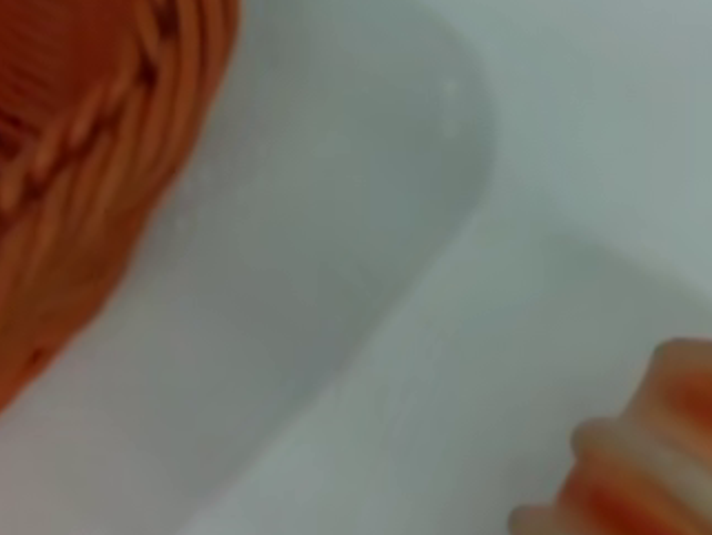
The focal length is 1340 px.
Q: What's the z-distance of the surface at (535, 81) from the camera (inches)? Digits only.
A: 10.7
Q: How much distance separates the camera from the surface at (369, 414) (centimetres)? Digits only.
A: 25.1
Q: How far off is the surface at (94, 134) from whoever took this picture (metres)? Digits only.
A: 0.175
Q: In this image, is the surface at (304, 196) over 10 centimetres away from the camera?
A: Yes.
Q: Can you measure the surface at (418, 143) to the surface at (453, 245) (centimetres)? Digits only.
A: 2.3
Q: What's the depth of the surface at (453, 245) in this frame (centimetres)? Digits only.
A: 26.1
